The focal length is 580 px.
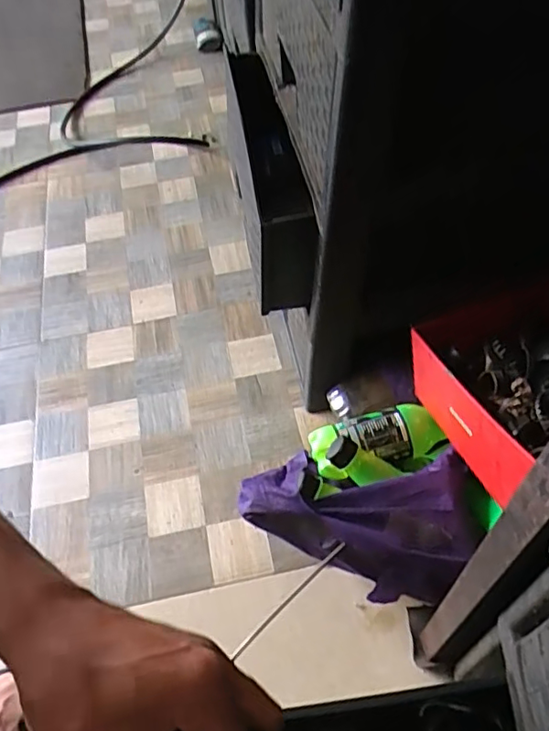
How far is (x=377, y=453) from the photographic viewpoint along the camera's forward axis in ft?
1.873

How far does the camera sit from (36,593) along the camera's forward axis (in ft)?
0.878

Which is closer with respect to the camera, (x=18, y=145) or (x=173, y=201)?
(x=173, y=201)

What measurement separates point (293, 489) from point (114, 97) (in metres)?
0.969

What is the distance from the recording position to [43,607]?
264 mm

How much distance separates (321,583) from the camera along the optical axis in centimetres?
59.3

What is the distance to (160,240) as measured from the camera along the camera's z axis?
924 millimetres

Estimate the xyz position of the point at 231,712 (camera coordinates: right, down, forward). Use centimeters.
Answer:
(-2.0, 16.0, 26.3)

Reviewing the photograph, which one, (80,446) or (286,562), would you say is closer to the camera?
(286,562)

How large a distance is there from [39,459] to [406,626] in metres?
0.468

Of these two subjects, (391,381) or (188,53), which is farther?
(188,53)

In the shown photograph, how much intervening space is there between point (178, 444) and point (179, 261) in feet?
1.058

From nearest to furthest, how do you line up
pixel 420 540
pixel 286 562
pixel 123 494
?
pixel 420 540, pixel 286 562, pixel 123 494

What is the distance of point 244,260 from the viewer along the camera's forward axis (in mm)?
901

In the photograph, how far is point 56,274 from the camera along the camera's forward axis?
904mm

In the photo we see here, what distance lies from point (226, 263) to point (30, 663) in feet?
2.343

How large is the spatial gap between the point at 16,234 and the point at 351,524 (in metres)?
0.760

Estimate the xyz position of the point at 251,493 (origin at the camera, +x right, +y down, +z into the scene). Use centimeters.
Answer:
(-2.1, 11.4, 50.9)

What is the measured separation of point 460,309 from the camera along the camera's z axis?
57.6cm

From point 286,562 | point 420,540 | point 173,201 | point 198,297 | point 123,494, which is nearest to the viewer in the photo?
point 420,540

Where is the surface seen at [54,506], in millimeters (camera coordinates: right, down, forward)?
(-256, 164, 666)

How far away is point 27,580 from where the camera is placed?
0.272 metres

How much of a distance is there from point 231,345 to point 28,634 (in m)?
0.569
